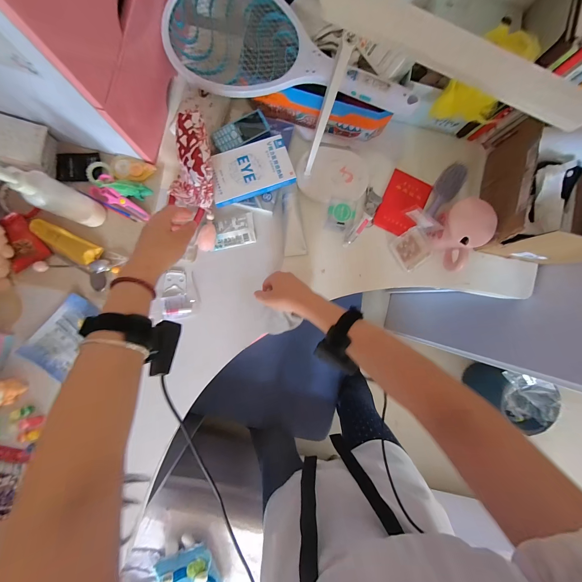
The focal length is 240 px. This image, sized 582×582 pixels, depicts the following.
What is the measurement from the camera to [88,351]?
0.799 feet

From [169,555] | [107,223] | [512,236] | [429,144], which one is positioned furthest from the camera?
[169,555]

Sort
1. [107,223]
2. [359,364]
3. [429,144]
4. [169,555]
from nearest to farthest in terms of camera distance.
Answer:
[359,364] < [107,223] < [429,144] < [169,555]

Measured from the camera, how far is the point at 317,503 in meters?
0.451

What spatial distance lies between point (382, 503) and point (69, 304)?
2.339 feet

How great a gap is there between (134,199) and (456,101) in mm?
675

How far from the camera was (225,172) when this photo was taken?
0.486 meters

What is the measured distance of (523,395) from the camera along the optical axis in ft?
3.392

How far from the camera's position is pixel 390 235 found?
0.552 metres

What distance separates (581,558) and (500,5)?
0.765 meters

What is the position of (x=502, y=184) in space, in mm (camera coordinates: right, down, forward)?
(434, -218, 501)

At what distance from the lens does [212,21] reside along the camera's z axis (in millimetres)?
458

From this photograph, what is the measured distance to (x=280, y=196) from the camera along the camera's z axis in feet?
1.717

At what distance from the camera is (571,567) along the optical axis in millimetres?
151

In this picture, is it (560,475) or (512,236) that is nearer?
(560,475)

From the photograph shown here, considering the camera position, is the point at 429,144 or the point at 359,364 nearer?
the point at 359,364

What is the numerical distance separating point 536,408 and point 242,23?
1.592 m

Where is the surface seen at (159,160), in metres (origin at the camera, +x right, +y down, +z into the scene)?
(-0.284, -0.283, 0.531)

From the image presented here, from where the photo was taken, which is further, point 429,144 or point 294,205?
point 429,144

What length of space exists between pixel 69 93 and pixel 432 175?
28.28 inches

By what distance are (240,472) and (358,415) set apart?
65.5 centimetres

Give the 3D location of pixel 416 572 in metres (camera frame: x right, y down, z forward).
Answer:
(0.106, 0.238, 0.207)

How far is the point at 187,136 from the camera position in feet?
1.406
